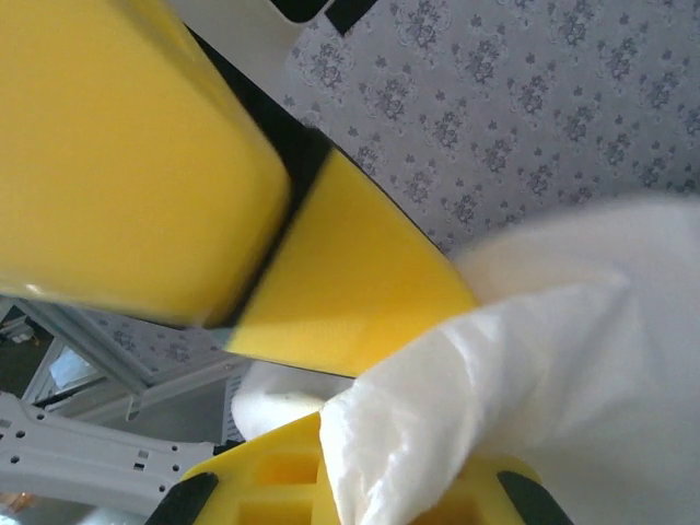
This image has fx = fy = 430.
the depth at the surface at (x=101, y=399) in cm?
~75.4 cm

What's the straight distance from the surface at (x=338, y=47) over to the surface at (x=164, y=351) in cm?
~54.8 cm

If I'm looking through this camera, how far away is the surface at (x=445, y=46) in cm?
~49.1 cm

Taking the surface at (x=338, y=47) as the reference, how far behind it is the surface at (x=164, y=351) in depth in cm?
~24.2 cm

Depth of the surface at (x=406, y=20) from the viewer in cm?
~46.8 cm

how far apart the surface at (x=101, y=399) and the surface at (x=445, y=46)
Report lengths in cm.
~78.8 cm

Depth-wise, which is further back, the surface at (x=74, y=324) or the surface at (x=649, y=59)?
the surface at (x=74, y=324)

